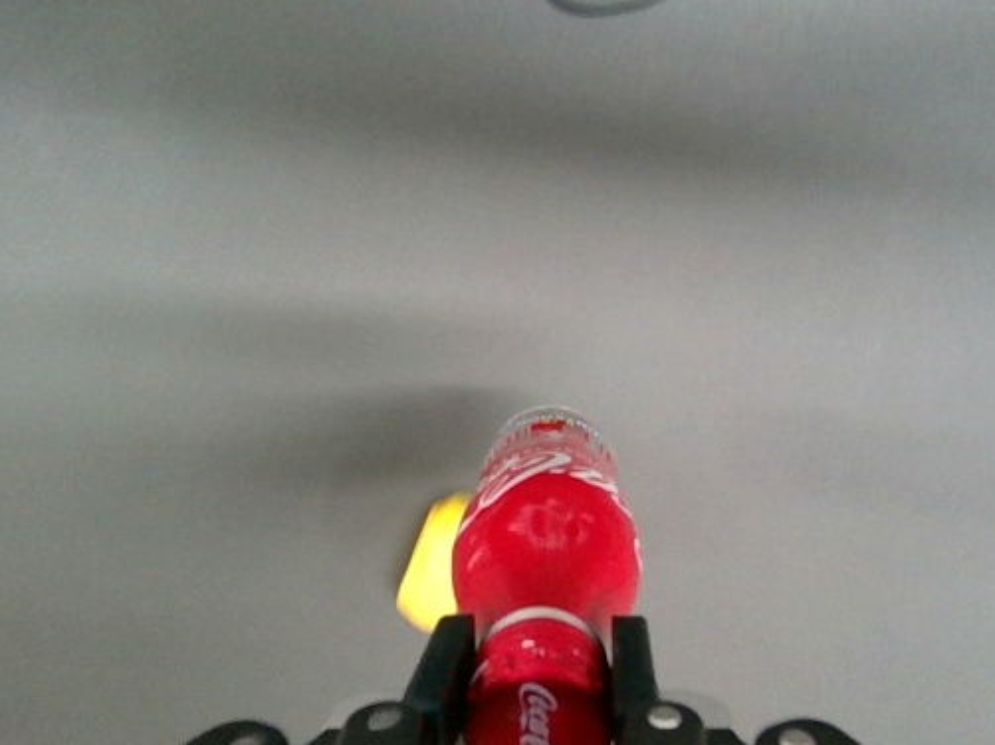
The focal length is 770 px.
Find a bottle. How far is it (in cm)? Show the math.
Pixel: (546, 553)
Edge pixels: (458, 603), (633, 603)
Size in pixels = 633 - 458 = 175 px
Actual size ≈ 3.9 cm
Distance = focal length * actual size / size in pixels = 770 * 3.9 / 175 = 17.2 cm
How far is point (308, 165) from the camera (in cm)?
42.7
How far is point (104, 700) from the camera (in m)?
0.501
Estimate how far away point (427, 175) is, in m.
0.432
